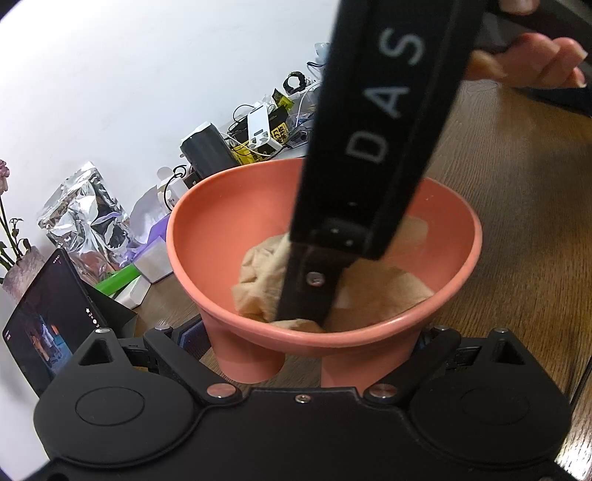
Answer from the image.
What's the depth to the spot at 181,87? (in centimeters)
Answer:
63.6 centimeters or so.
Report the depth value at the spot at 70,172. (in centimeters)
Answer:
The depth is 48.8 centimeters.
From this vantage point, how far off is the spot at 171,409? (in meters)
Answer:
I'd estimate 0.048 meters.
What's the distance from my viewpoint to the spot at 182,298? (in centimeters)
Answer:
Approximately 37.2 centimeters.
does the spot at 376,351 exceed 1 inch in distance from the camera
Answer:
Yes.
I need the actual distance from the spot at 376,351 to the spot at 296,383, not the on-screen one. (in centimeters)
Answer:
I get 11.0 centimeters.
